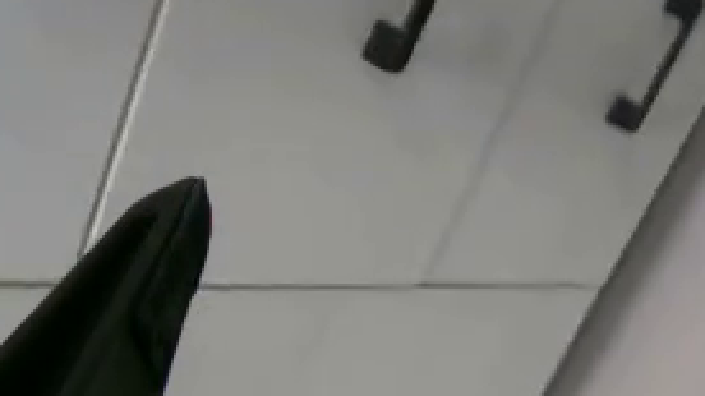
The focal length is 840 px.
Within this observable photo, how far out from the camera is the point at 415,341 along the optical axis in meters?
0.514

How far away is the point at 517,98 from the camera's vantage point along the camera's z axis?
46.1 cm

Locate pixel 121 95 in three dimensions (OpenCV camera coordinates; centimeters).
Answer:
(-9.1, -4.0, 35.4)

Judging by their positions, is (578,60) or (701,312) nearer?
(578,60)

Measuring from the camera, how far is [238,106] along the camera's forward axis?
38.0 cm

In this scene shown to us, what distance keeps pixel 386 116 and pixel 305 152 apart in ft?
0.151

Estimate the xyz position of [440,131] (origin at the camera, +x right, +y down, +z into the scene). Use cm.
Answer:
(4.8, -3.5, 44.4)

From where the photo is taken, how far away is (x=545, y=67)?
45.9cm

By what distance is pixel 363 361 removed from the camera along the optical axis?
500 mm

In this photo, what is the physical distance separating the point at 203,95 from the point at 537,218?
238 mm

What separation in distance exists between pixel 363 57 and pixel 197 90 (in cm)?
7.9

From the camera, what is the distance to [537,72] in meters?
0.459

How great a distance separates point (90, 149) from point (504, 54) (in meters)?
0.211

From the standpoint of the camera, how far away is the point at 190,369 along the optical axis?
1.437 feet

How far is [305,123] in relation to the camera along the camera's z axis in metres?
0.401

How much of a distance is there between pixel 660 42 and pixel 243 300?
0.293 metres

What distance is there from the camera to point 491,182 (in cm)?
48.1

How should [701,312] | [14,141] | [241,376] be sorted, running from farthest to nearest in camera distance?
1. [701,312]
2. [241,376]
3. [14,141]

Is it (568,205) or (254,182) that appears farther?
(568,205)

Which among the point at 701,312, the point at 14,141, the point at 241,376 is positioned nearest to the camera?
the point at 14,141

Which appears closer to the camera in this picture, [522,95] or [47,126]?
[47,126]

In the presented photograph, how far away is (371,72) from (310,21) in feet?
0.140

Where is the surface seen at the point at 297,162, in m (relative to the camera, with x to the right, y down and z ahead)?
(-0.025, -0.017, 0.409)
